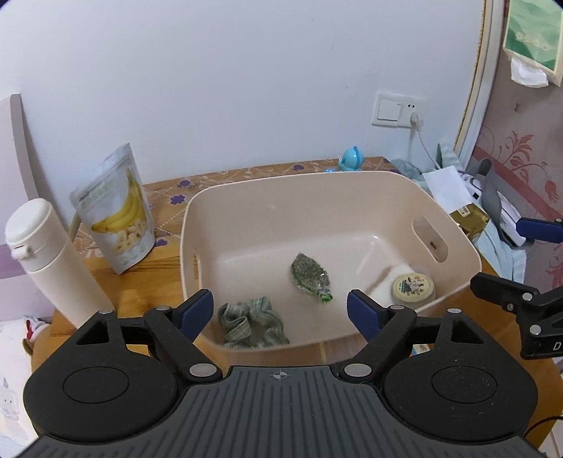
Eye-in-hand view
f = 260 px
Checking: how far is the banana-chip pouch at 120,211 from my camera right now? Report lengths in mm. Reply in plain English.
The camera is separated from the banana-chip pouch at 120,211 by 308 mm.
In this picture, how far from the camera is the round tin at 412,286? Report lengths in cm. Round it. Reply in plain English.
The estimated depth of the round tin at 412,286 from the camera is 28 cm.
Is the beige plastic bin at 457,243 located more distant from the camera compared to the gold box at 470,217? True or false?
False
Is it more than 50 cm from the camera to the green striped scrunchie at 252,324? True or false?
False
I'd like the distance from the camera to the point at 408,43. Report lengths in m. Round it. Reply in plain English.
From the lens, the point at 408,43 is about 0.46 m away.
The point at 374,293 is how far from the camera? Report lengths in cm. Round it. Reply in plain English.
In this image, the depth of the point at 374,293 is roughly 29 cm.
